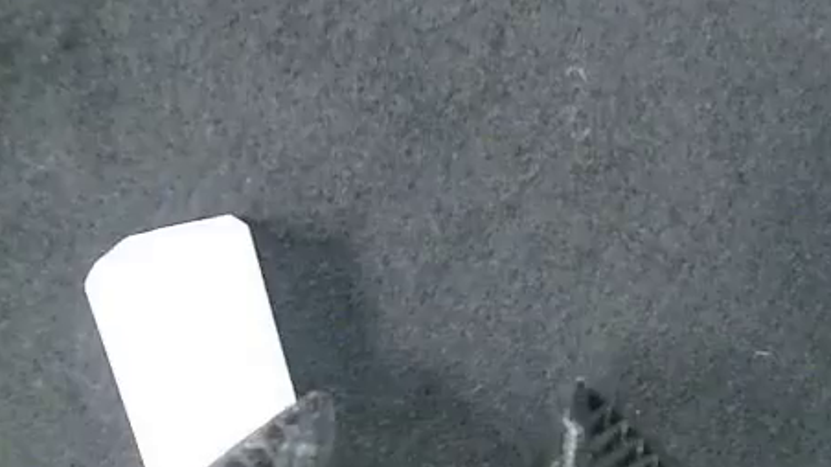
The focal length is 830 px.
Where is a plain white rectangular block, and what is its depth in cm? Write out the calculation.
Pixel: (193, 350)
Edges: (114, 379), (274, 326)
Size in the image = √((274 - 114)² + (379 - 326)²) = 169 px
Actual size ≈ 2.7 cm
Distance = focal length · actual size / size in the image = 830 · 2.7 / 169 = 13.3 cm
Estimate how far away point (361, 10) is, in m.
0.137
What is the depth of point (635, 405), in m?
0.153
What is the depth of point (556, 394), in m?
0.151
